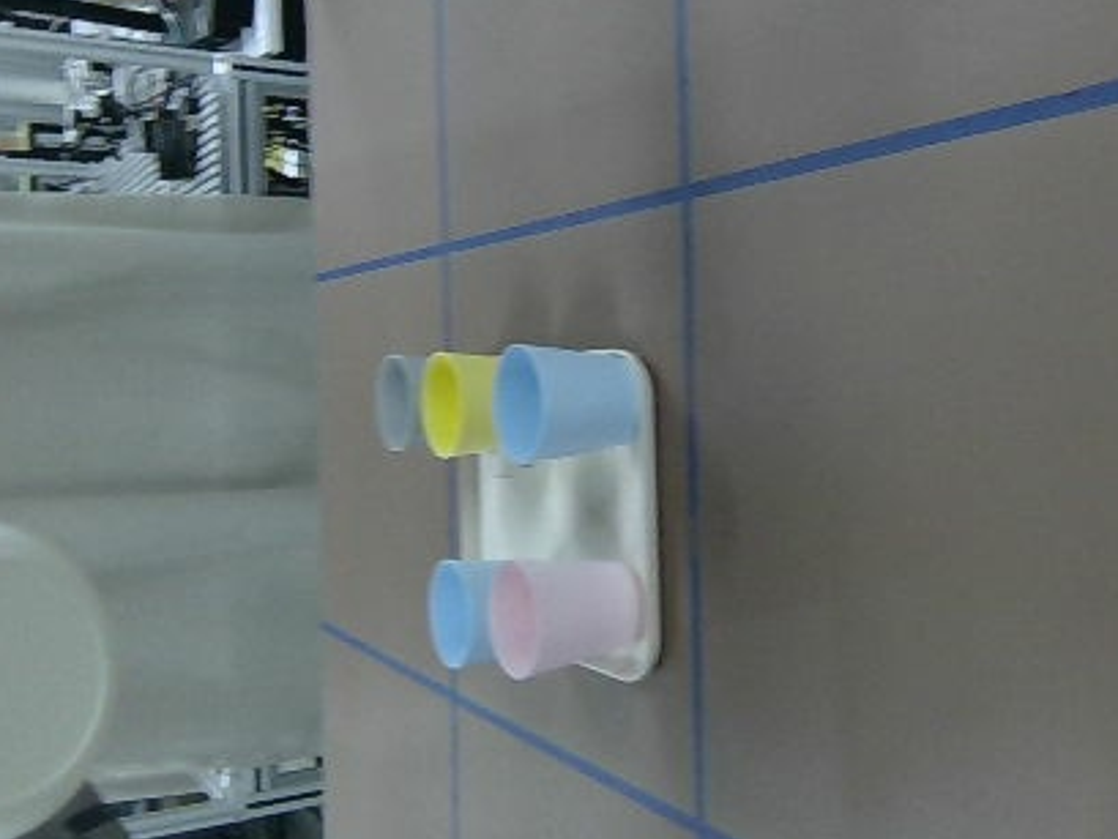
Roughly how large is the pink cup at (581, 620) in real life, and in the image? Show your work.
Physical size ≈ 10.0 cm
Edge pixels: (490, 620), (641, 620)
Size in pixels = 641 - 490 = 151 px
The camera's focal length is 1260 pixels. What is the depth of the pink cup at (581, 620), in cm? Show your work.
Depth = focal length × physical size / size in pixels = 1260 × 10.0 / 151 = 83.4 cm
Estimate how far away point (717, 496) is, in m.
0.77
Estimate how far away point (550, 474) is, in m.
0.95
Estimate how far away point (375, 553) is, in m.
1.29
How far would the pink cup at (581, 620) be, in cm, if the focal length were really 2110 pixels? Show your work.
Depth = focal length × physical size / size in pixels = 2110 × 10.0 / 151 = 139.7 cm
